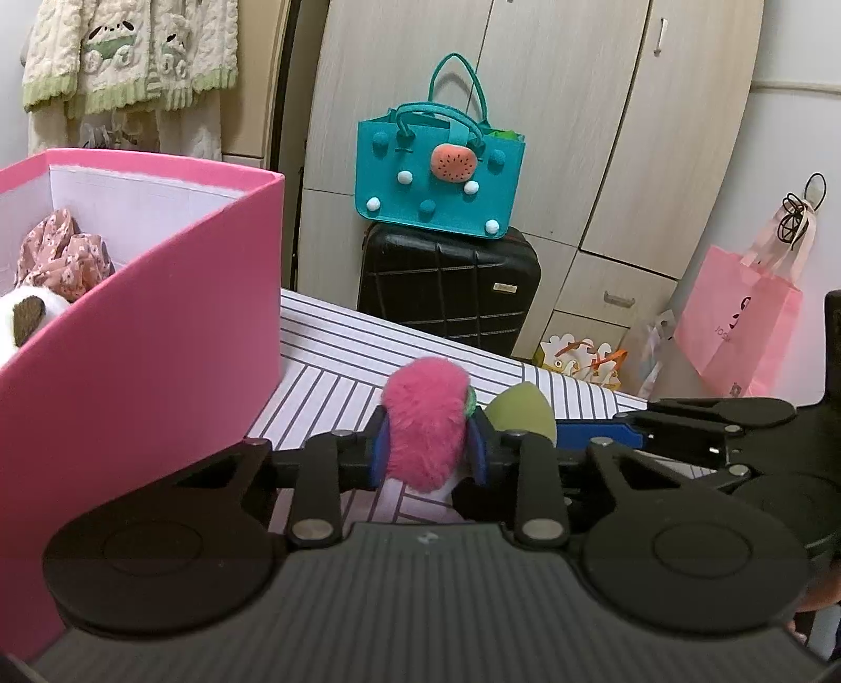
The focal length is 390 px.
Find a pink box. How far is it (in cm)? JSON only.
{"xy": [157, 326], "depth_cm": 8.7}
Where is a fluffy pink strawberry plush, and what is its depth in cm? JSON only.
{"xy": [425, 420], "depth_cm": 13.5}
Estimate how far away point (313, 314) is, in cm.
25.0
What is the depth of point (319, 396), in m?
0.198
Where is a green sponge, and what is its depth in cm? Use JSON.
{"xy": [525, 415], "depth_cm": 15.2}
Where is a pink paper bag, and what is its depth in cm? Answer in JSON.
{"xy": [736, 326], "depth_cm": 60.0}
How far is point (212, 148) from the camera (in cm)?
89.3
